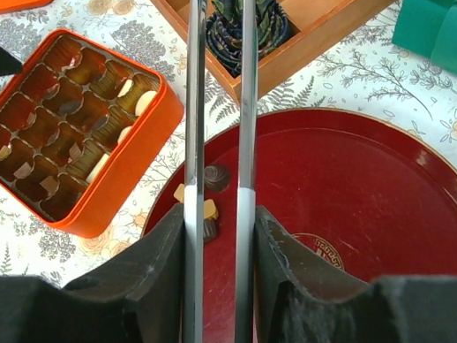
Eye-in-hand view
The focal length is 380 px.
In the image, the orange box @ x=51, y=143 is, relative to the red plate @ x=370, y=199, on the left.
The red plate @ x=370, y=199 is the target; the vertical direction the orange box @ x=51, y=143 needs to travel in the image is down.
